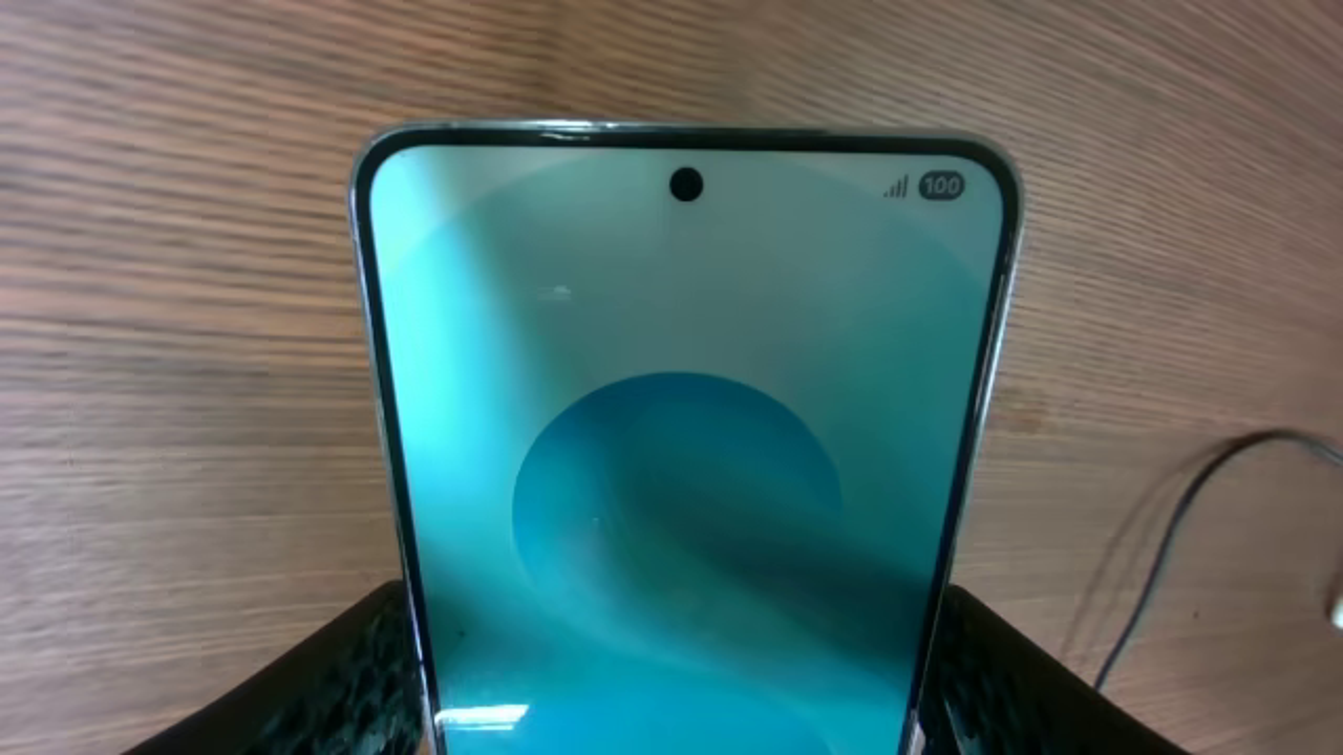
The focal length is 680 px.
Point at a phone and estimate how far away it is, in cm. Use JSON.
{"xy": [687, 307], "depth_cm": 7.3}
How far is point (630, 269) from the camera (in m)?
0.072
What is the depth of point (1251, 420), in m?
0.289
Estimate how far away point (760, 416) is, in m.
0.078
